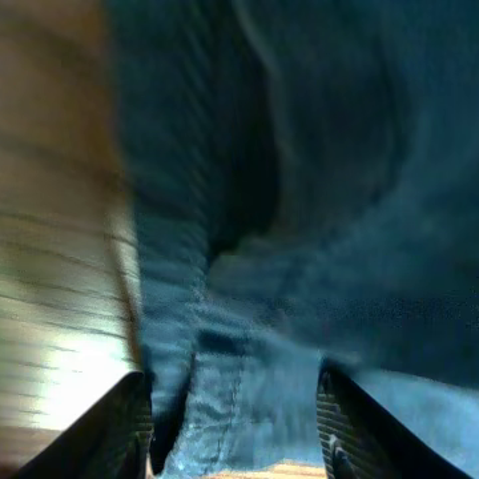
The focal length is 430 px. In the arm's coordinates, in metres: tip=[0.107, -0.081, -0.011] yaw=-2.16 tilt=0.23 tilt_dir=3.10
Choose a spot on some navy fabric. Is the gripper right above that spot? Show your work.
Navy fabric: at (419, 128)
Where the gripper would land: (229, 378)
Offset right in the picture: about 0.030 m
Offset up in the picture: about 0.057 m
Picture right, in the arm's axes = (cos(yaw), sin(yaw)) = (cos(-2.16), sin(-2.16)) = (-0.556, -0.831)
Picture up, in the arm's axes = (-sin(yaw), cos(yaw)) = (0.831, -0.556)
Move = offset right * picture right + offset up * picture up = 0.030 * (-0.556, -0.831) + 0.057 * (0.831, -0.556) = (0.031, -0.057) m
New position = tip + move = (0.107, -0.081) + (0.031, -0.057) = (0.138, -0.138) m
Length of the move = sqrt(0.031^2 + (-0.057)^2) = 0.065 m
Lined up (within 0.02 m)? 0.065 >= 0.02, so no
